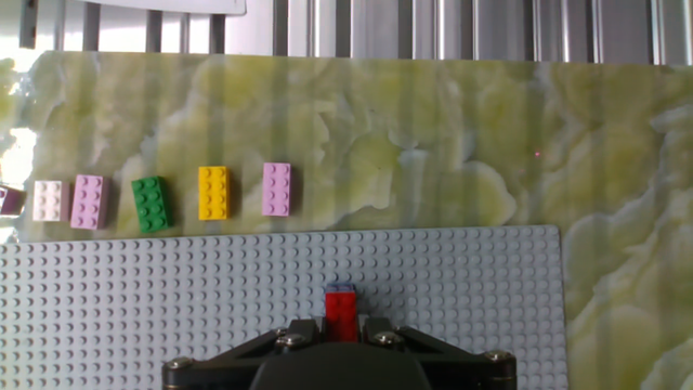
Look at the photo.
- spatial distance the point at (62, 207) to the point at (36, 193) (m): 0.017
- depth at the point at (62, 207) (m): 0.290
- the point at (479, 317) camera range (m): 0.293
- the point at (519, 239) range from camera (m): 0.297
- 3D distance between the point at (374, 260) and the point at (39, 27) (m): 0.255
